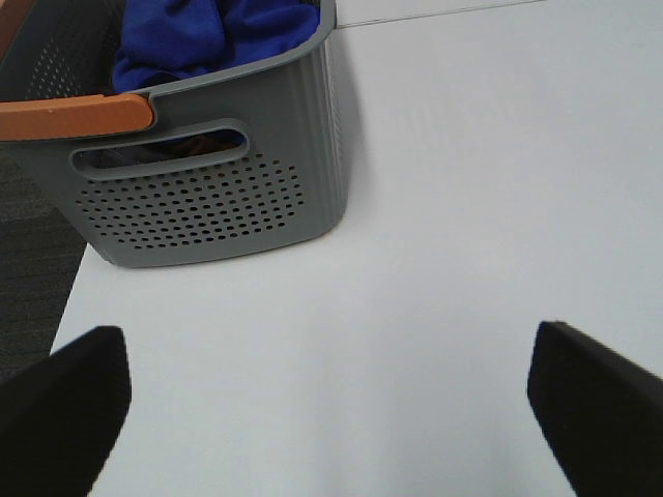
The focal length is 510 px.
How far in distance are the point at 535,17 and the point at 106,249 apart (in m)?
0.57

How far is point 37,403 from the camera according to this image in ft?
0.28

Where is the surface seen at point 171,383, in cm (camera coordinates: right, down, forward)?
(-12.1, 12.0, 39.3)

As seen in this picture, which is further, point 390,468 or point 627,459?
point 390,468

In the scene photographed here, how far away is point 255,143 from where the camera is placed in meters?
0.36

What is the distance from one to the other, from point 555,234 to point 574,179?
69mm

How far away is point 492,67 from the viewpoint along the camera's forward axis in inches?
23.29

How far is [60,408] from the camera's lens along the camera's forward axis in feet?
0.30

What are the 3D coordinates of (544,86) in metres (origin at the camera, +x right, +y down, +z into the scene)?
(0.233, -0.151, 0.558)

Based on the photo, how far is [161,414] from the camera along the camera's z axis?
378 mm

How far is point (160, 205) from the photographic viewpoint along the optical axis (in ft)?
1.29

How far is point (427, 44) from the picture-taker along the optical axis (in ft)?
2.10

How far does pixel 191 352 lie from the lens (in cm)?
40.7

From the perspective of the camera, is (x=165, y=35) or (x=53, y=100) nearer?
(x=53, y=100)

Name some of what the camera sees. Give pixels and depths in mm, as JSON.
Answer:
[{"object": "royal-blue towel", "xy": [208, 31], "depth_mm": 536}, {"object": "orange handle", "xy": [73, 115], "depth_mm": 311}, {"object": "grey perforated basket", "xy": [219, 198], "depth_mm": 392}]

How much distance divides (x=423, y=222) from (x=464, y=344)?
0.12 m

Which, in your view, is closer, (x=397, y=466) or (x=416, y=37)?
(x=397, y=466)

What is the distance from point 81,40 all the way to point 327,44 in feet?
1.12
